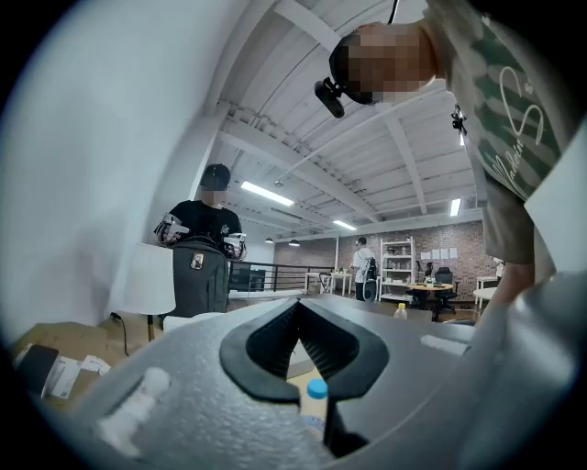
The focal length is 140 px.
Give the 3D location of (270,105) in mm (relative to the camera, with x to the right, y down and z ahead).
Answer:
(-326, -1677, 1422)

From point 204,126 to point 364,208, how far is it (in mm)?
3978

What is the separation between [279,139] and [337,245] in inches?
168.37

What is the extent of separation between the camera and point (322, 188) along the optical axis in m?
2.772

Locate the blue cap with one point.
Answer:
(315, 390)

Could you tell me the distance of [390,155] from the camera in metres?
1.990

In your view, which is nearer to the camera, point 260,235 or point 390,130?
point 390,130

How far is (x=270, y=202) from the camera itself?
4.234 m

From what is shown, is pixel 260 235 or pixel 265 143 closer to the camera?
pixel 265 143

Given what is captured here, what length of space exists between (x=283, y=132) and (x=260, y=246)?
3.938 m

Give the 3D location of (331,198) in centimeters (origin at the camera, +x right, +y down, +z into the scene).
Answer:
(106.6, -99.4, 390.4)

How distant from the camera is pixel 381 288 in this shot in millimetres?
3938

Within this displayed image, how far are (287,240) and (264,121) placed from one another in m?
4.161

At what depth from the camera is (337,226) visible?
16.480ft

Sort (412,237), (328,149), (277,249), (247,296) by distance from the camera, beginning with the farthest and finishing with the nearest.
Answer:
(277,249) > (412,237) > (247,296) > (328,149)

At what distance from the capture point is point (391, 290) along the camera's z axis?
3.868 meters

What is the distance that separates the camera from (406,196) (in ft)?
10.344

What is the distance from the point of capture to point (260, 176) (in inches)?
124.82
